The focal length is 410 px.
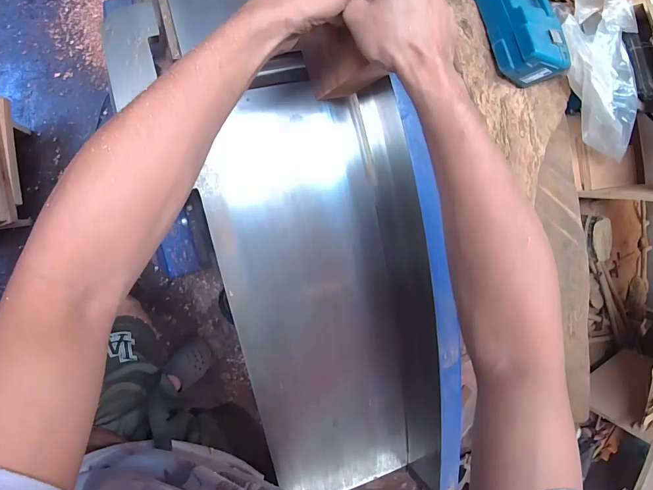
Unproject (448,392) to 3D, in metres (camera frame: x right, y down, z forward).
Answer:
(0.157, 0.174, 0.461)

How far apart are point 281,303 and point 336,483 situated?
0.30m

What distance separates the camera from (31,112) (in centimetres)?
93.9

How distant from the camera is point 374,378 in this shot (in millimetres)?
544

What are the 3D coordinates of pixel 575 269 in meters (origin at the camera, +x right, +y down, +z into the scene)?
(0.921, 0.064, 1.278)

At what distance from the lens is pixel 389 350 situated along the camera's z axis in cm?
54.4

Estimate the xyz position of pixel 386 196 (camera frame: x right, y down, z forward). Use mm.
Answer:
(74, -58, 489)

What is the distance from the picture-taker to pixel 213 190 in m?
0.44

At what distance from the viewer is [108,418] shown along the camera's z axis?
1.534 feet

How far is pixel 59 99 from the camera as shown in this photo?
0.97 metres

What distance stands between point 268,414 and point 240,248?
22.1cm

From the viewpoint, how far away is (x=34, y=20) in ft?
3.07

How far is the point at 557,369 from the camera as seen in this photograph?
24.9 centimetres

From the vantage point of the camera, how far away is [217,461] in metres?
0.48
